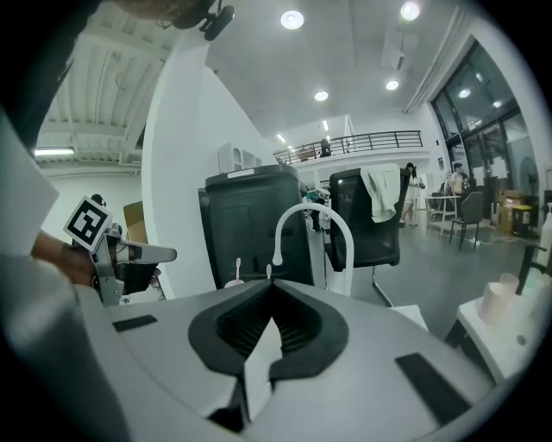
**Question:** What is the Euclidean distance between the spot at pixel [343, 163] and the spot at pixel [192, 208] (m)? Format: JSON
**Answer:** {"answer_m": 5.926}

**Question:** How far into the scene is the spot at pixel [239, 255], counting from the camera (m)? Format: JSON
**Answer:** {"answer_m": 0.668}

**Question:** Which of the spot at pixel [191, 207] and the spot at pixel [343, 163] is at the front, depth-wise? Format: JSON
**Answer:** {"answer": "spot at pixel [191, 207]"}

